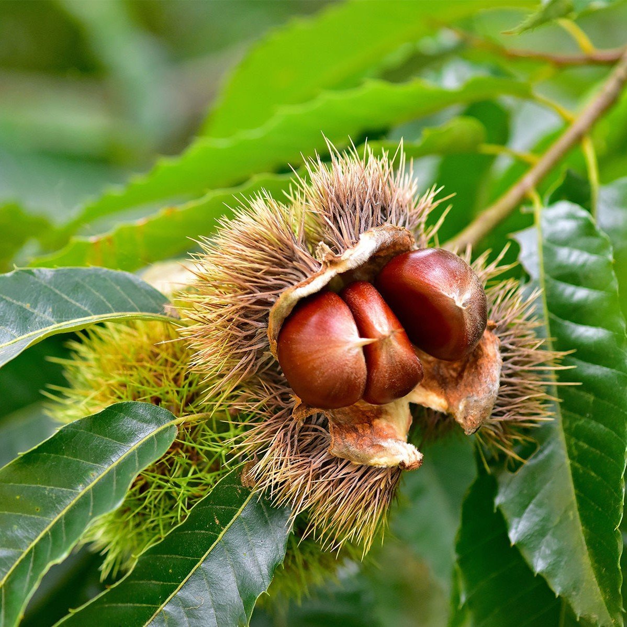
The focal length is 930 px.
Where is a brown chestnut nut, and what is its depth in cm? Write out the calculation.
Position in the image: (387, 347)
Edge pixels: (360, 281), (401, 398)
Span in pixels = sqrt((401 - 360)**2 + (398 - 281)**2) = 124 px
Physical span ~ 2.6 cm
Distance from the camera = focal length * physical span / span in pixels = 930 * 2.6 / 124 = 19.5 cm
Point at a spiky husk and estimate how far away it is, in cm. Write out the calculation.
Position in the image: (291, 262)
Edge pixels: (298, 178), (367, 548)
Span in pixels = sqrt((367 - 298)**2 + (548 - 178)**2) = 376 px
Physical span ~ 8.4 cm
Distance from the camera = focal length * physical span / span in pixels = 930 * 8.4 / 376 = 20.8 cm
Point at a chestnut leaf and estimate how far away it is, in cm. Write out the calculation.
Position in the image: (291, 138)
Edge pixels: (66, 230), (529, 85)
Span in pixels = sqrt((529 - 66)**2 + (230 - 85)**2) = 485 px
Physical span ~ 14.6 cm
Distance from the camera = focal length * physical span / span in pixels = 930 * 14.6 / 485 = 28.0 cm
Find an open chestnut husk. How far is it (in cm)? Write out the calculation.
Position in the image: (341, 366)
Edge pixels: (266, 197), (420, 463)
Span in pixels = sqrt((420 - 266)**2 + (463 - 197)**2) = 307 px
Physical span ~ 6.8 cm
Distance from the camera = focal length * physical span / span in pixels = 930 * 6.8 / 307 = 20.6 cm
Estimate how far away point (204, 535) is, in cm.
20.4
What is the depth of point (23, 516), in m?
0.19
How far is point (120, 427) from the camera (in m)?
0.20
